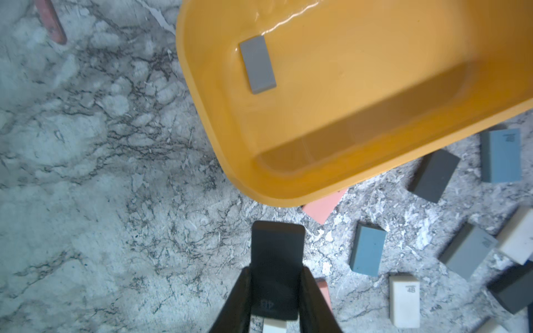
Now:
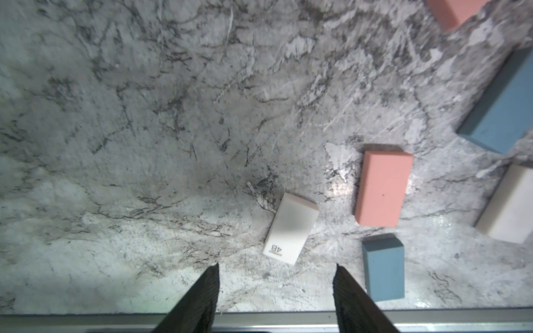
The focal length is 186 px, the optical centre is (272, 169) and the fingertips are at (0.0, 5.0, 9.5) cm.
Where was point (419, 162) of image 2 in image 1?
[336, 285]
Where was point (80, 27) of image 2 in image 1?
[149, 252]
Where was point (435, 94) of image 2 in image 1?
[329, 249]
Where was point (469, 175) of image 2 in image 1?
[369, 286]
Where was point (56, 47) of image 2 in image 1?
[138, 263]
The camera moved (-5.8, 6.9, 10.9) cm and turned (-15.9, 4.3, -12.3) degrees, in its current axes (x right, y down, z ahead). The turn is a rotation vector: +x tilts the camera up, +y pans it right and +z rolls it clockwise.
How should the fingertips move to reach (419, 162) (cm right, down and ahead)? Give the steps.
Same point in image 1: (336, 285)
Lens distortion: small
Corrected for the turn = (336, 285) rotated by (15.9, -4.3, 12.3) degrees = (297, 229)
Parallax in x = 297 - 419 = -122 px
Pixels from centre = 297 - 272 = 25 px
Depth = (focal length * move right - pixels from centre * move ahead) / parallax = (186 * (-5.8) - 25 * 10.9) / (-122) = (-1078.8 - 272.5) / (-122) = -1351.3 / (-122) = 11.1 cm
Right of the camera = (x - centre x) * depth / focal length = (419 - 272) * 11.1 / 186 = 8.8 cm
Down from the camera = (y - centre y) * depth / focal length = (162 - 169) * 11.1 / 186 = -0.4 cm
From the fingertips = (right, down, depth) - fingertips = (8.8, -0.4, 11.1) - (0.0, 5.0, 9.5) = (8.8, -5.4, 1.6) cm
Would the fingertips close on that exact spot? no
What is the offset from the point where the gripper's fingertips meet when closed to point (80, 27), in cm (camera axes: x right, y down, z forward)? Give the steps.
Same point in image 1: (149, 252)
Lens distortion: small, but non-square pixels can throw off triangulation
Depth by eye: about 10.2 cm
Right of the camera: about -10.5 cm
Down from the camera: about -7.3 cm
From the fingertips = (right, down, depth) - fingertips = (-10.5, -7.3, 10.2) - (0.0, 5.0, 9.5) = (-10.5, -12.3, 0.7) cm
Would the fingertips close on that exact spot? no
